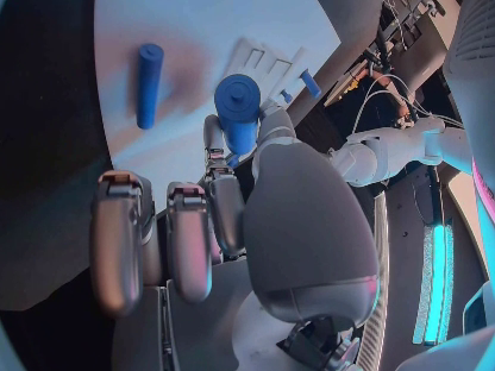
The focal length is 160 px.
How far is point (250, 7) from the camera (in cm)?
9.9
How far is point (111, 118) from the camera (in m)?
0.088
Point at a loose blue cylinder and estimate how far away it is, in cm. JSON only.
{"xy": [148, 83], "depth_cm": 7.8}
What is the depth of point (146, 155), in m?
0.152
